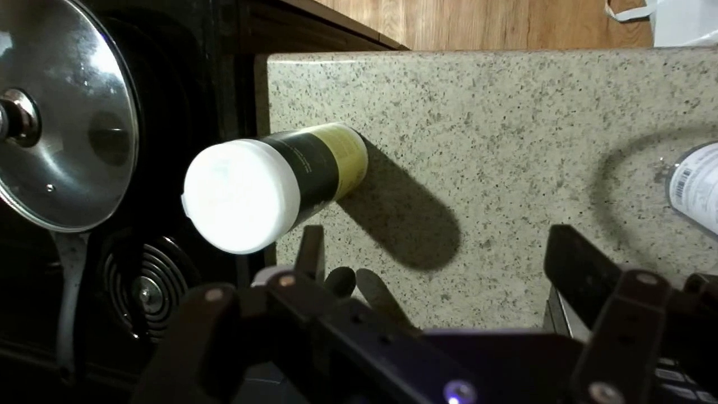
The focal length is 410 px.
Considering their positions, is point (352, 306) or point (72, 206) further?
point (72, 206)

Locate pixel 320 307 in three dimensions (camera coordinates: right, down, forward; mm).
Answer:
(-10, 25, 99)

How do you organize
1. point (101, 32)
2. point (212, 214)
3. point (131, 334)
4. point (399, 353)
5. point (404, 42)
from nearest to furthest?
point (399, 353), point (212, 214), point (101, 32), point (131, 334), point (404, 42)

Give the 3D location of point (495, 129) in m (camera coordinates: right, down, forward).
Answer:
(0.140, -0.077, 0.433)

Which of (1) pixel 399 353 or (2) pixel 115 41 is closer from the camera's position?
(1) pixel 399 353

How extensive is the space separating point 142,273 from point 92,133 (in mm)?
188

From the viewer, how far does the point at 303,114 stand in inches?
19.39

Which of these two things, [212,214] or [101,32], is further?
[101,32]

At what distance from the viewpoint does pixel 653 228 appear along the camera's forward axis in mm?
411

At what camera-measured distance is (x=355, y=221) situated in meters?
0.505

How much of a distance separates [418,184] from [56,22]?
0.400 m

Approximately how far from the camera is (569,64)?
0.399 metres

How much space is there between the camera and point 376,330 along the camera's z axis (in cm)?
8.8

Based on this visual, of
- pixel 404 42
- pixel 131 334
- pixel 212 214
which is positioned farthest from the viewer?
pixel 404 42

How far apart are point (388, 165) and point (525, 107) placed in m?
0.157

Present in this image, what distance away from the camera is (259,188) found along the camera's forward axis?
11.41 inches

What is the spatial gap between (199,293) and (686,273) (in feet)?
1.576

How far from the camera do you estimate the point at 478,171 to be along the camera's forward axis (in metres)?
0.448

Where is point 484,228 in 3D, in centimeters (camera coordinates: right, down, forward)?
(13.7, 2.8, 46.1)

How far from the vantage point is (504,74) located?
41.8 cm

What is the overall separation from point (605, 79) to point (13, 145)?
0.674 meters

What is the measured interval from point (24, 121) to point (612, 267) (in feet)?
1.694

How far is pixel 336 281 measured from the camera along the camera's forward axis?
0.463m
